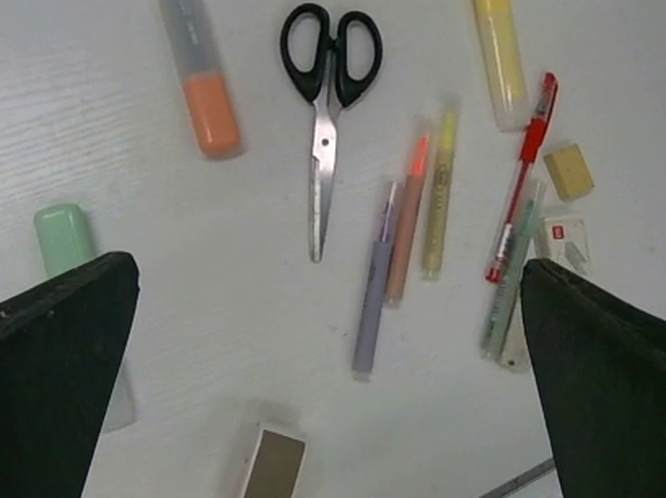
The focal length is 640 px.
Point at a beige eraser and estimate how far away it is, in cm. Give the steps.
Position in the image: (569, 170)
Edge pixels: (558, 146), (579, 198)
Size in pixels = sqrt((579 - 558)**2 + (198 - 146)**2) = 56 px
Actual size ~ 3.6 cm
Distance from the camera = focal length * actual size / size in pixels = 640 * 3.6 / 56 = 41.1 cm
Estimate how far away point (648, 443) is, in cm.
8.6
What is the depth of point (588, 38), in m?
0.451
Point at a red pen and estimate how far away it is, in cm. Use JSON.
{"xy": [525, 176], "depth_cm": 41.5}
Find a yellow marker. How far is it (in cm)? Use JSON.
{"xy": [497, 38], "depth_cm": 41.6}
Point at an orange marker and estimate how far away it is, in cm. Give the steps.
Position in the image: (199, 62)
Edge pixels: (176, 64), (218, 52)
Size in pixels = sqrt((218 - 176)**2 + (64 - 52)**2) = 44 px
Actual size ~ 2.5 cm
Distance from the camera = focal length * actual size / size in pixels = 640 * 2.5 / 44 = 36.4 cm
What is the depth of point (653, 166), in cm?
44.9
